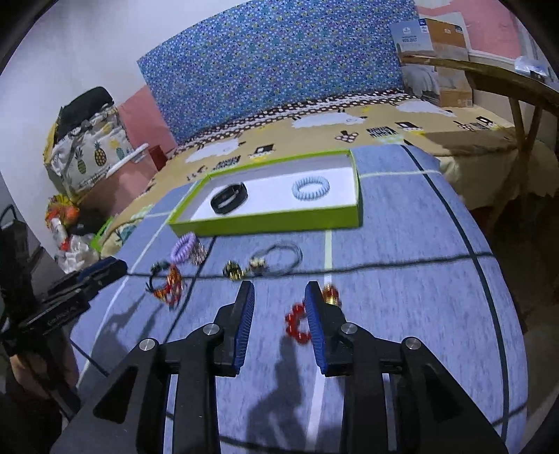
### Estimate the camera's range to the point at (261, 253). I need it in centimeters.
24.5 centimeters

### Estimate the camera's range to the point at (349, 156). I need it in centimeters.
31.8 centimeters

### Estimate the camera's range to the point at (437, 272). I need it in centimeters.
15.6 centimeters

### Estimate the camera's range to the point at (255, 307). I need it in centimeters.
19.4 centimeters

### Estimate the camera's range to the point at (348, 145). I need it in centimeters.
57.2 centimeters

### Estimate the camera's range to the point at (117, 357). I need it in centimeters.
17.6 centimeters

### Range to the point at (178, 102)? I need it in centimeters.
119.7 centimeters

